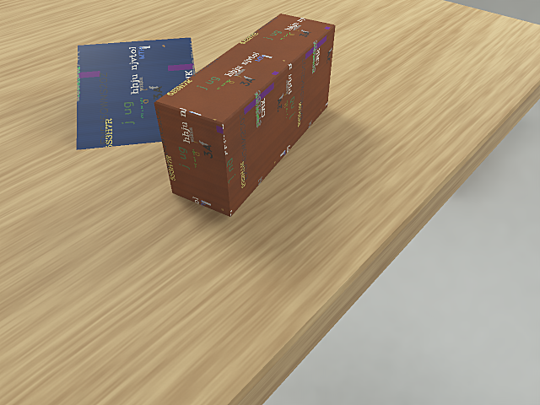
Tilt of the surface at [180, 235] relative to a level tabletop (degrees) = 0
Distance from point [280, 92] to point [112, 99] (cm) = 13.0
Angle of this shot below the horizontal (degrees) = 43
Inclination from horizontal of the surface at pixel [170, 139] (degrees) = 90
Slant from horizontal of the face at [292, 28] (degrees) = 0
